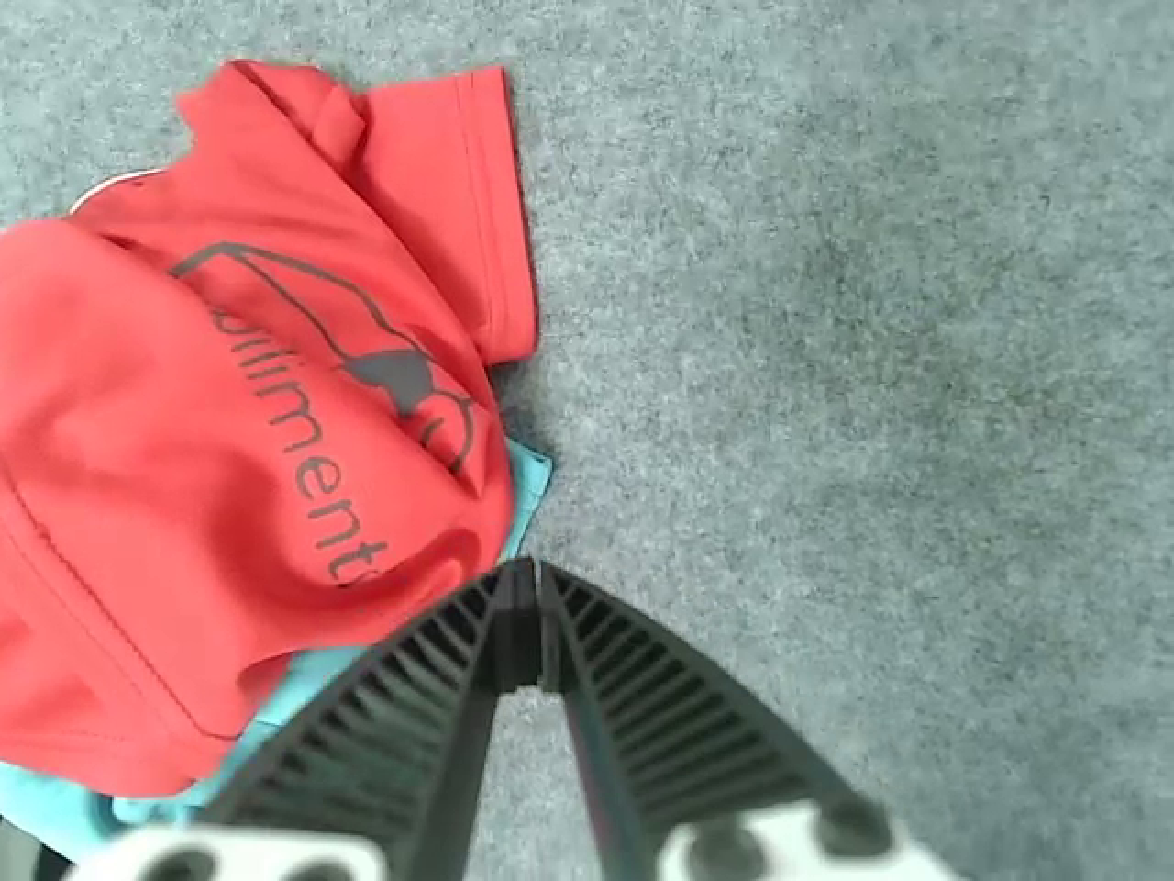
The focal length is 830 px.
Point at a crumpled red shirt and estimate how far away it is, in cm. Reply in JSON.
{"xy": [237, 441], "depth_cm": 20.4}
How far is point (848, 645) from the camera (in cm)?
26.4
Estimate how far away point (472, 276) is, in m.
0.255
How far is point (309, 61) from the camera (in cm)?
26.4
